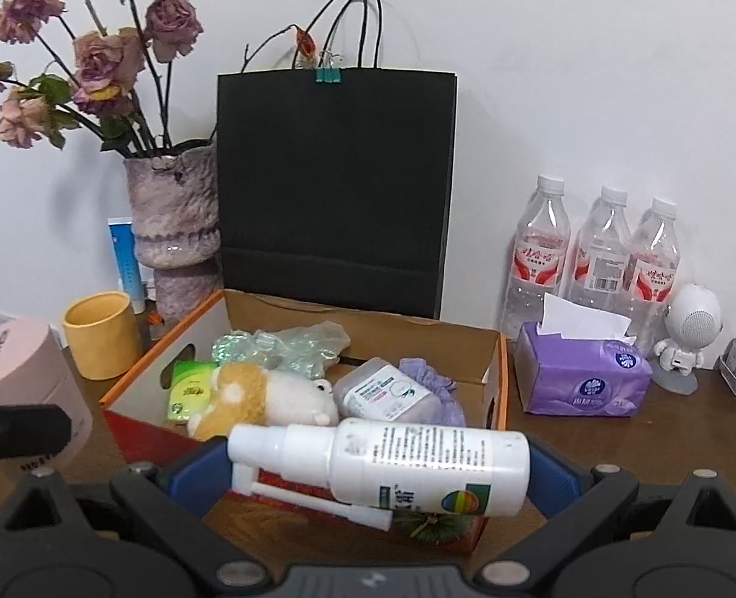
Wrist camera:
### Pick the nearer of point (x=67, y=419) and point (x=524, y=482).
point (x=524, y=482)

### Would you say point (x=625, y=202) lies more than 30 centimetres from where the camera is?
Yes.

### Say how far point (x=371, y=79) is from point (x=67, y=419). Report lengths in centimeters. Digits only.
37.6

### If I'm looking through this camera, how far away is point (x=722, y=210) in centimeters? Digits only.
44.0

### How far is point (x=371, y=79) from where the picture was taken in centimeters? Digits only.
39.3

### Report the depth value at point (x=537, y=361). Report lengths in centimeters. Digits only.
42.7

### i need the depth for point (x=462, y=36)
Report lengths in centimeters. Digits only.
45.1

